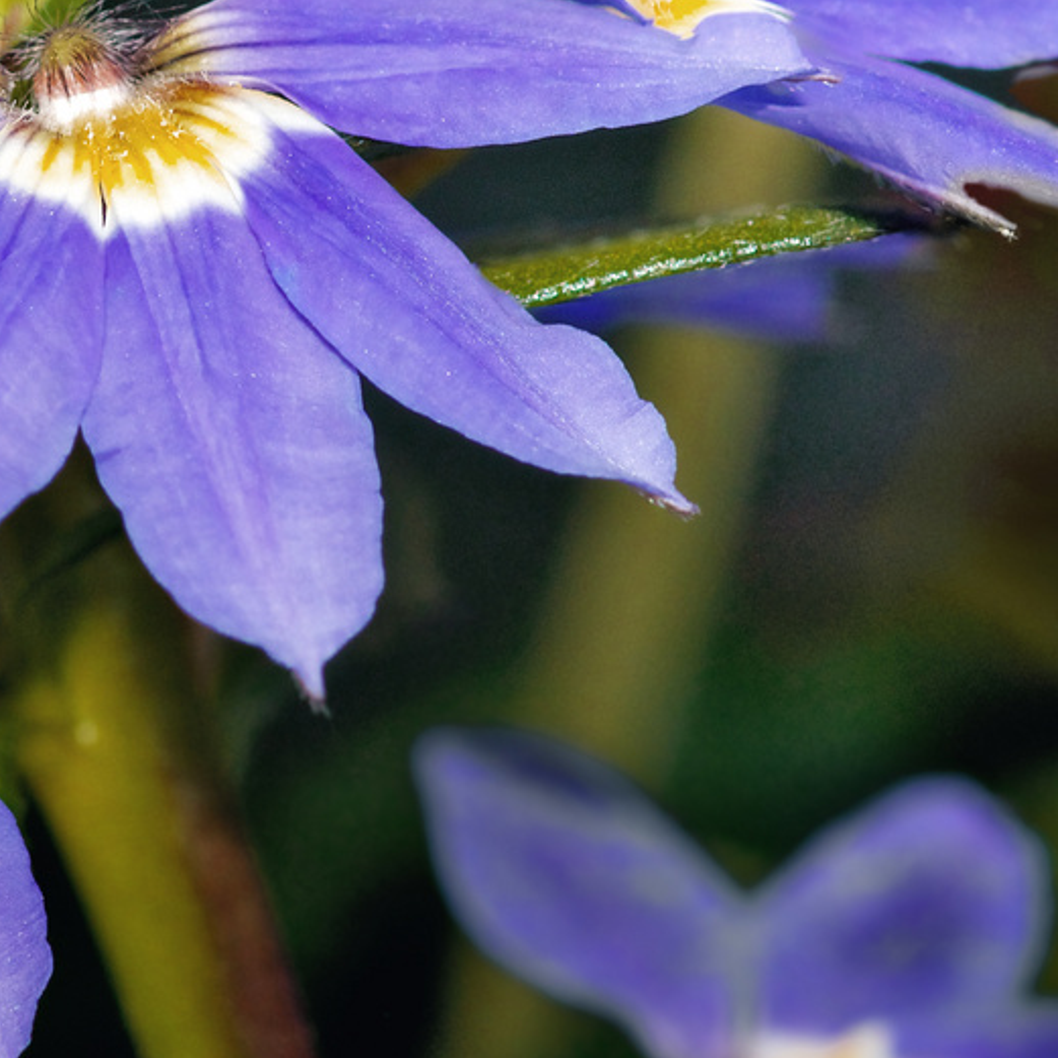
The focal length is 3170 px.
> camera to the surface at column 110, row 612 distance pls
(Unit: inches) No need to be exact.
About 3 inches from the camera.
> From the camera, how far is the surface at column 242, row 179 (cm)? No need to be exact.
8 centimetres.
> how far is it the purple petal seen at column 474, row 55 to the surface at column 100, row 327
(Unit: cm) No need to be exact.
My estimate is 1 centimetre.
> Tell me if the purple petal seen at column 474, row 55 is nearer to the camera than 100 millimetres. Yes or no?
yes
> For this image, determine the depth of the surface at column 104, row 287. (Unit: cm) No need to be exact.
That's 7 centimetres.
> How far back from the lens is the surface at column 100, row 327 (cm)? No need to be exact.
I'd say 7 centimetres.
